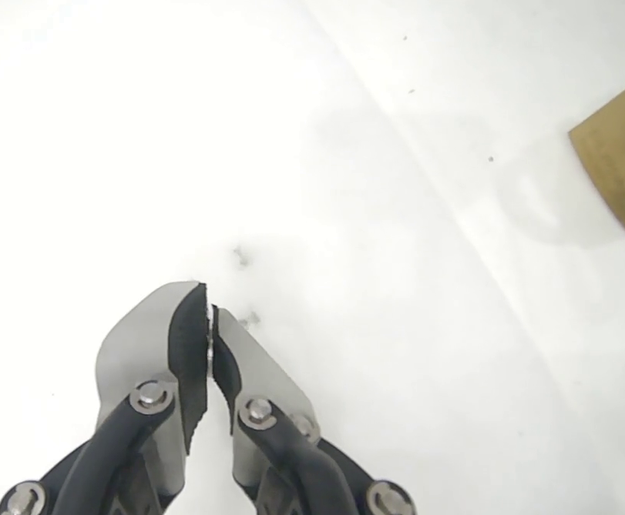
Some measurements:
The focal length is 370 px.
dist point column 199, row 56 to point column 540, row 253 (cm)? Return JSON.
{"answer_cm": 16.6}
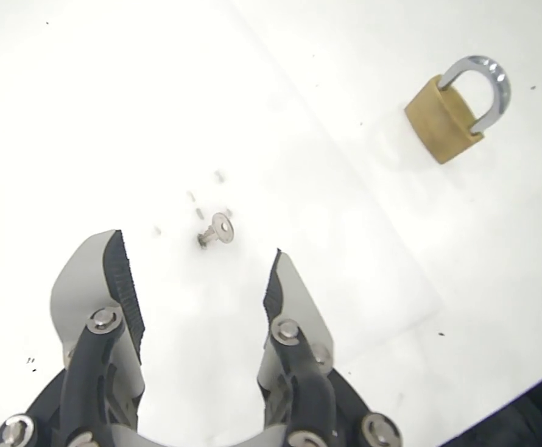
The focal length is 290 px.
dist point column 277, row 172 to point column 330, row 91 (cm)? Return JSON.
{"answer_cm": 7.0}
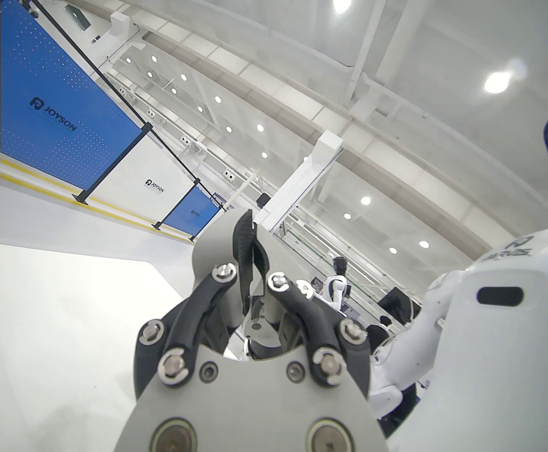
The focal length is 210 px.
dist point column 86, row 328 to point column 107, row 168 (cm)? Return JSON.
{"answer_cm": 240.3}
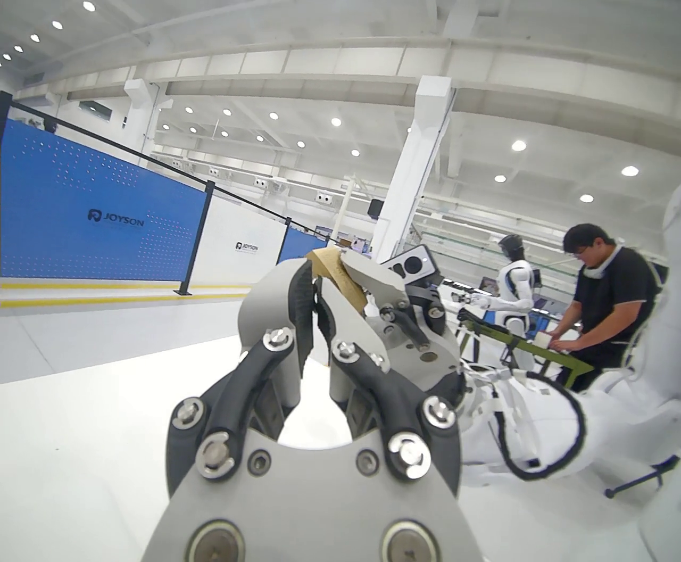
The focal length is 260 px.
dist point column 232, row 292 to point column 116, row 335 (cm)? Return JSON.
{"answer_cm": 156.6}
